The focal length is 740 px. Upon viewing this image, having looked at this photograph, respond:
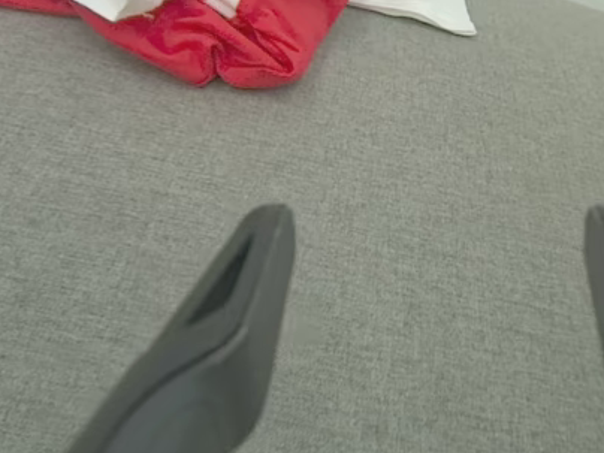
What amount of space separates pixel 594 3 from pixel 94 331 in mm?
560

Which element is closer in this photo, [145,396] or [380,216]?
[145,396]

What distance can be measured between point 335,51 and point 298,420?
179 millimetres

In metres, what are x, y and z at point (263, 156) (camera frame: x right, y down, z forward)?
(-0.013, -0.026, 0.270)

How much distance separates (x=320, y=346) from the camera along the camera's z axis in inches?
8.80

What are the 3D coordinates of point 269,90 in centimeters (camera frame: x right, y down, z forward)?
(-1.2, -5.6, 29.7)

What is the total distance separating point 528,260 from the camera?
260 mm

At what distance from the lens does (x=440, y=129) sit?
0.302 m

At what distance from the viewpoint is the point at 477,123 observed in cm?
31.1

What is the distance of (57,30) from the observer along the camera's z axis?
0.977 ft

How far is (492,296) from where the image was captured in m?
0.247

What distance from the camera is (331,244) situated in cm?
24.9

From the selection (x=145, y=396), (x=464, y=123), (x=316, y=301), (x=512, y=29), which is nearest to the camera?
(x=145, y=396)

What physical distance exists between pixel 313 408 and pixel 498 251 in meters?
0.094

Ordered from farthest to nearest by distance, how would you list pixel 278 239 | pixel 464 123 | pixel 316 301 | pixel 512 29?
pixel 512 29 → pixel 464 123 → pixel 316 301 → pixel 278 239

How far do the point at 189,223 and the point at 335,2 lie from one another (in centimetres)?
13.4

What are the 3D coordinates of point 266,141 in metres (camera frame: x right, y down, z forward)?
(-0.012, -0.032, 0.276)

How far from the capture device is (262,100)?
29.1 centimetres

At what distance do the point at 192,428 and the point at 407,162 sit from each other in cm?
22.0

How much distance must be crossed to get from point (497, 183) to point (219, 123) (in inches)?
4.38

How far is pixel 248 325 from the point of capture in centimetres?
8.3

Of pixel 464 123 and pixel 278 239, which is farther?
pixel 464 123

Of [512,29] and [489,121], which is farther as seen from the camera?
[512,29]
